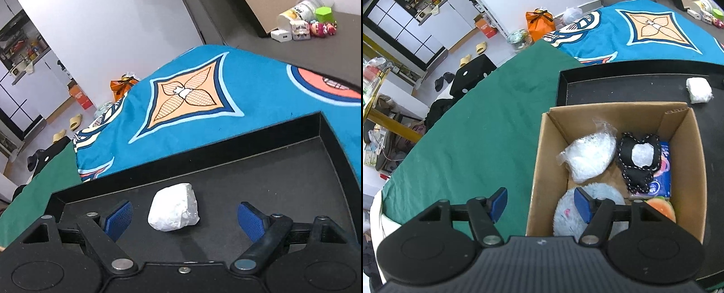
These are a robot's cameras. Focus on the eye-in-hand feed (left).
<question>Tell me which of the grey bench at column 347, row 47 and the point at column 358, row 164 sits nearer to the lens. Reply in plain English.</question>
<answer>That would be the point at column 358, row 164.</answer>
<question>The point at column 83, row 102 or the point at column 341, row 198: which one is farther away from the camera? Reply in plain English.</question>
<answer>The point at column 83, row 102 is deeper.</answer>
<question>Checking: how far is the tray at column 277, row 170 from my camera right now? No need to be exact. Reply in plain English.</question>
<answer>Estimated at 18 cm.</answer>
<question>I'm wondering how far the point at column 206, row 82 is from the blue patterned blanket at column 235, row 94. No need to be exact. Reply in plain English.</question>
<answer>The distance is about 7 cm.</answer>
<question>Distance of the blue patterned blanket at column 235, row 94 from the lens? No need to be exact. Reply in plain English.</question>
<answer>About 28 cm from the camera.</answer>
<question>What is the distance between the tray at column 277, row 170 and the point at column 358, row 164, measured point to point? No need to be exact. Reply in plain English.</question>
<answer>About 8 cm apart.</answer>
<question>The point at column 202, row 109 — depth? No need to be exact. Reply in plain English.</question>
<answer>That's 30 cm.</answer>
